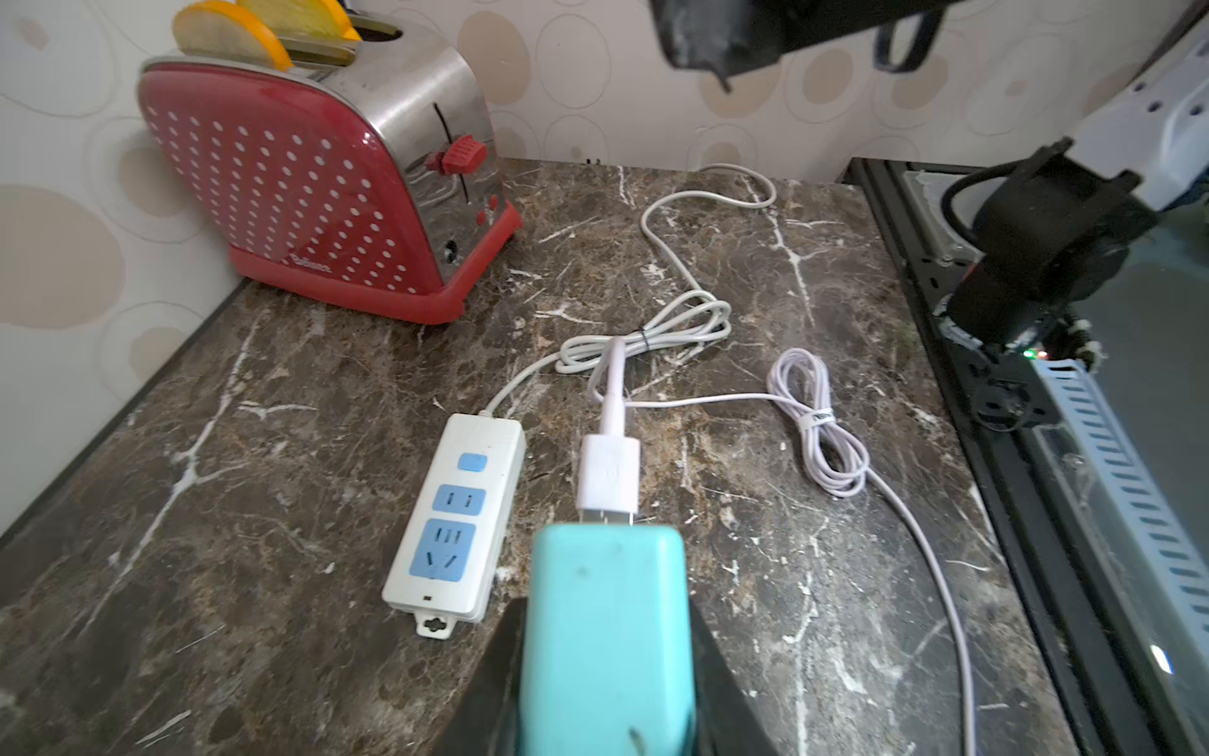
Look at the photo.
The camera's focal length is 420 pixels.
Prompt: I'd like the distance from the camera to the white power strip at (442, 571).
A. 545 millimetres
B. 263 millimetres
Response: B. 263 millimetres

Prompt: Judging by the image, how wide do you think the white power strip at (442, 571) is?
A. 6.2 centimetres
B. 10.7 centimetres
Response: A. 6.2 centimetres

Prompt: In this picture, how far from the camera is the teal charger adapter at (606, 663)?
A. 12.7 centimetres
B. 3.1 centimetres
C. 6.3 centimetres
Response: C. 6.3 centimetres

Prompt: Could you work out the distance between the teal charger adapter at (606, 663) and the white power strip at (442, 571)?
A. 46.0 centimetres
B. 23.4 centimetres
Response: B. 23.4 centimetres

